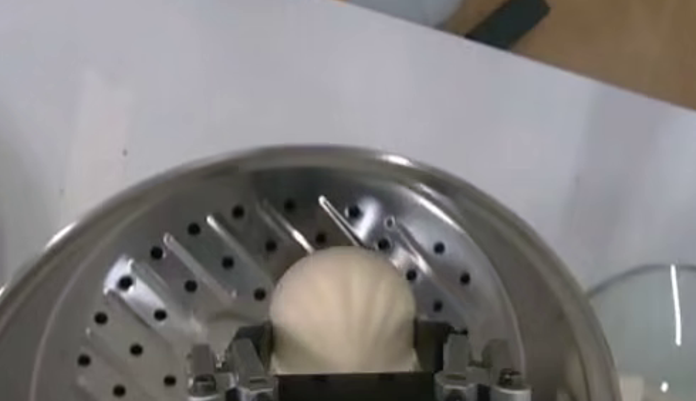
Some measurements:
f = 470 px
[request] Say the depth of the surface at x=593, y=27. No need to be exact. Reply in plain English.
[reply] Roughly 51 inches from the viewpoint.
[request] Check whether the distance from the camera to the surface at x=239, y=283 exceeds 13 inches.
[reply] no
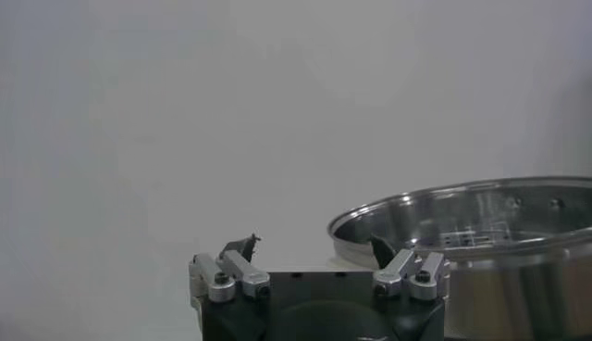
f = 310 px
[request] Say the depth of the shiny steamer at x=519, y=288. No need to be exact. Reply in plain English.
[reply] Roughly 8 inches from the viewpoint.
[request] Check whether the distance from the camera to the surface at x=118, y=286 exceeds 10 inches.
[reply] yes
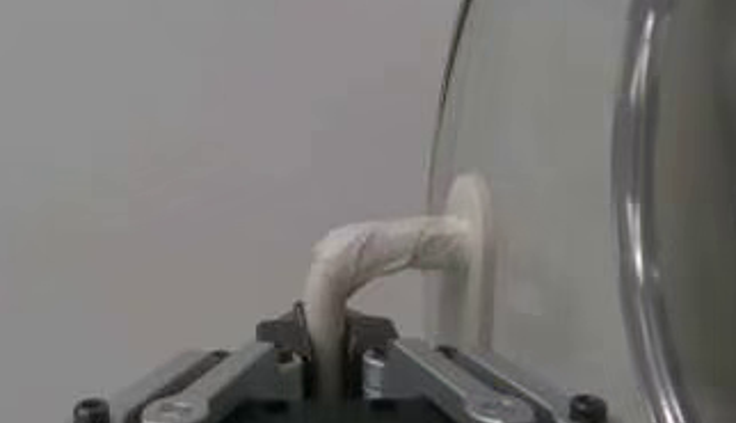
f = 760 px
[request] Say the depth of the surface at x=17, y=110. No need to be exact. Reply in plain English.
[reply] Roughly 19 inches from the viewpoint.
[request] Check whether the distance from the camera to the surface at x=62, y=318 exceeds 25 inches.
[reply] no
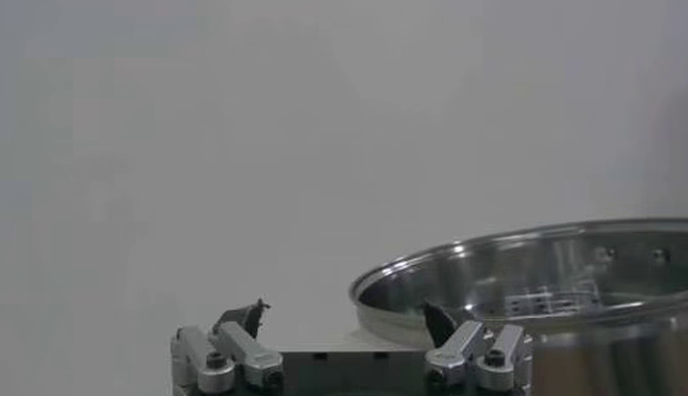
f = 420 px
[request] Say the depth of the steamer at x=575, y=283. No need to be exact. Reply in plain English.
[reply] Roughly 17 inches from the viewpoint.
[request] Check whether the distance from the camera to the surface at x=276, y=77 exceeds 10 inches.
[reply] yes
